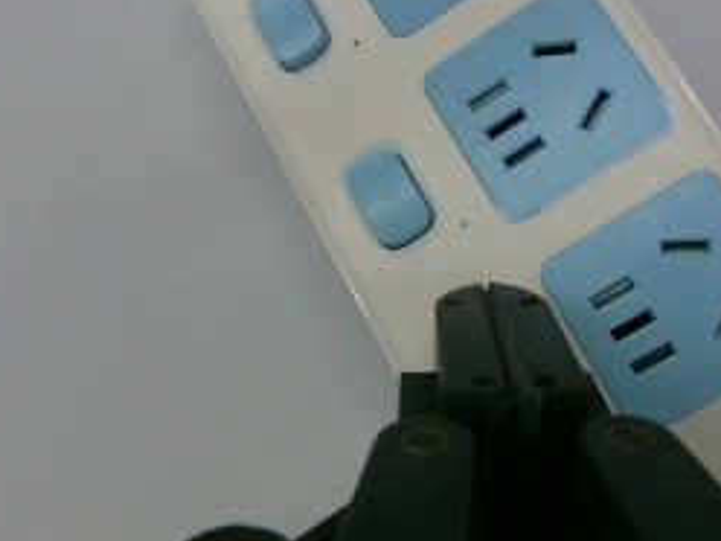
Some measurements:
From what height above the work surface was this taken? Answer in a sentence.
The lens's height over the work surface is 0.142 metres.
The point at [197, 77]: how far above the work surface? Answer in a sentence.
Relative to the work surface, the height of the point at [197, 77] is 0.000 metres.
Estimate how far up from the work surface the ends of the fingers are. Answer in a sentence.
The tool tip's height over the work surface is 0.030 metres.
